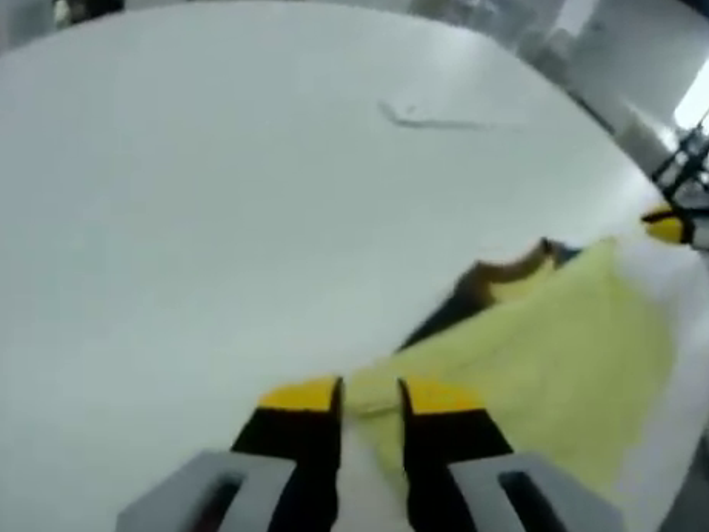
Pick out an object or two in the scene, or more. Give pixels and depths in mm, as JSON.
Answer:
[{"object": "thin strip", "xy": [423, 123], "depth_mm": 377}, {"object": "yellow garment", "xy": [555, 357], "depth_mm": 221}]

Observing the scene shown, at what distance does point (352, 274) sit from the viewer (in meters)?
0.233

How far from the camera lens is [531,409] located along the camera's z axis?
0.633ft

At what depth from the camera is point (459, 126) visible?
0.397 m

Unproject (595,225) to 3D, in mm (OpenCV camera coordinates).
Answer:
(334, -50, 362)

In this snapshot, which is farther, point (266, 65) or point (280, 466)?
point (266, 65)

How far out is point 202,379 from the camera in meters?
0.169

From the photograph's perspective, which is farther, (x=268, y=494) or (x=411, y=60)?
(x=411, y=60)

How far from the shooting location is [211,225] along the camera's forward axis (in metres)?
0.226

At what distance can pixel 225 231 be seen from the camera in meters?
0.226

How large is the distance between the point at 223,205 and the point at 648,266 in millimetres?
564

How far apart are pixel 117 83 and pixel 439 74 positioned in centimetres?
52.1

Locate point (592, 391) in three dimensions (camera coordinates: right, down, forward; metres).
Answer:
(0.202, 0.113, 0.212)

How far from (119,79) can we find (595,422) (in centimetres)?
65.6

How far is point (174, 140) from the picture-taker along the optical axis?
26.4 centimetres

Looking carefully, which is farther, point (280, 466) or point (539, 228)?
point (539, 228)

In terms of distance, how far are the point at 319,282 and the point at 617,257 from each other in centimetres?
39.4

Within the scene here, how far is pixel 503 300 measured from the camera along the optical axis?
0.789 feet
